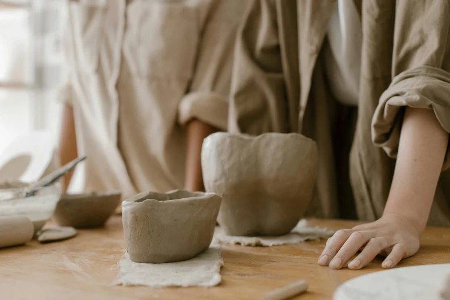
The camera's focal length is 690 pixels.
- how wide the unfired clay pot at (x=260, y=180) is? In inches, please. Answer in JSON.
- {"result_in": 6.9}
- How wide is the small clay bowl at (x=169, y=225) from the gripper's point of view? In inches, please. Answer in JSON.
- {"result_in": 5.0}
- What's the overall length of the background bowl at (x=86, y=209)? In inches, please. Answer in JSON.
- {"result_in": 4.8}
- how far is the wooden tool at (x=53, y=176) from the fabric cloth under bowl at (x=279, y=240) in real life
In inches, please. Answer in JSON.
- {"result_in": 16.2}
